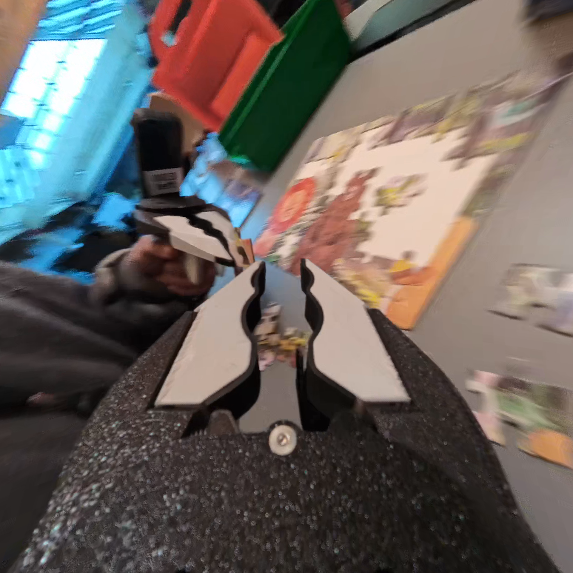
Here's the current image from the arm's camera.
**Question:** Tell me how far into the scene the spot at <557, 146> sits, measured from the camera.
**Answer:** 5.7 inches.

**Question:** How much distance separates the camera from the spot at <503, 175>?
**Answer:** 6.4 inches.

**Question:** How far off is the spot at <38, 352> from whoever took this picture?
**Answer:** 9.7 inches.

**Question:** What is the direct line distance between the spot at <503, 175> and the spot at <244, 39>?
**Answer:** 28.6 inches.

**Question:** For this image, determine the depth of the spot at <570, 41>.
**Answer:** 6.6 inches.

